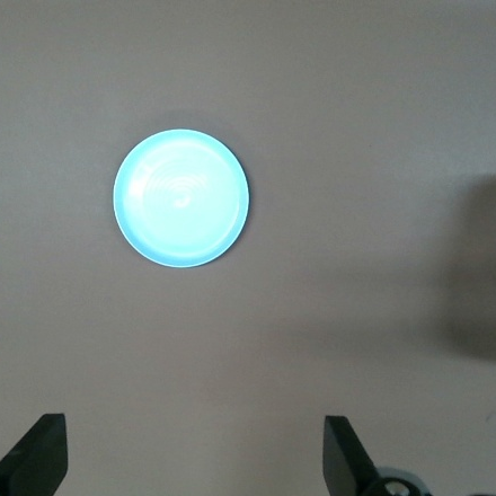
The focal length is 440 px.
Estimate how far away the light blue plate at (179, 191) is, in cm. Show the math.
Real size ≈ 18.4 cm
Edges: (181, 130), (181, 266)
Size in the image = 266 - 130 = 136 px
Depth = focal length · real size / size in the image = 440 · 18.4 / 136 = 59.5 cm
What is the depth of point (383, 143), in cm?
58.2
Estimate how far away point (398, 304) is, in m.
0.610
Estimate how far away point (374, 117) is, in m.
0.578
